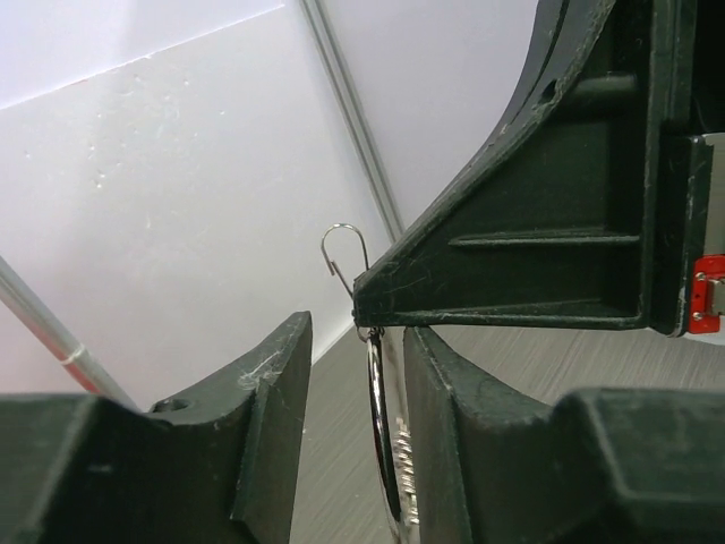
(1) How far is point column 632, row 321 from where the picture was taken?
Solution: 11.6 cm
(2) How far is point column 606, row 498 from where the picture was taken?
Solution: 3.3 cm
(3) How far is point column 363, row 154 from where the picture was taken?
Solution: 88.0 cm
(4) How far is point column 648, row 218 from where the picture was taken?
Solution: 10.9 cm
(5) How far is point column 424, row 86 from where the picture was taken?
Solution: 72.3 cm
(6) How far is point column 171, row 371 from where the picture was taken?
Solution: 69.4 cm
